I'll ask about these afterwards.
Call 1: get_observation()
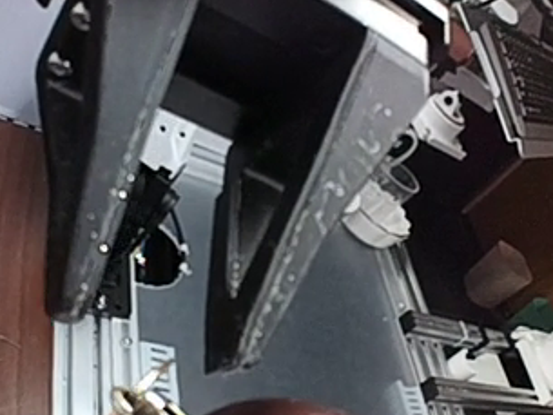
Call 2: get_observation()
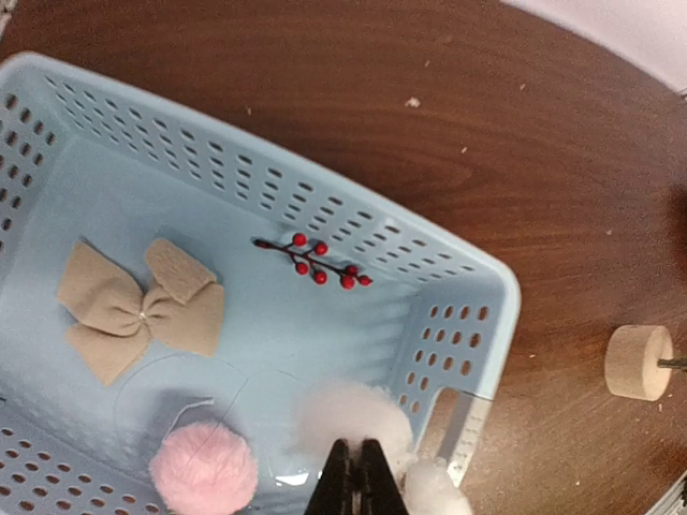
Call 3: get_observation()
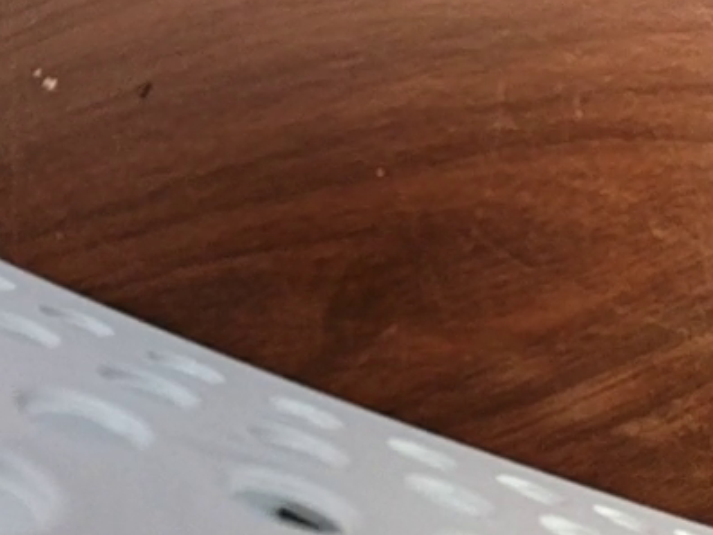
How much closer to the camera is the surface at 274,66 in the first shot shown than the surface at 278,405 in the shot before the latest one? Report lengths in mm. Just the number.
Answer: 47
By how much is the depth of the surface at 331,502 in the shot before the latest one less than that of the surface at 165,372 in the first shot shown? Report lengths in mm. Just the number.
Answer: 517
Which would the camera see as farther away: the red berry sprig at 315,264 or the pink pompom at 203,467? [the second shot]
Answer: red berry sprig
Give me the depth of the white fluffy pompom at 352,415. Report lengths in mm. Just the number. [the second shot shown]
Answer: 99
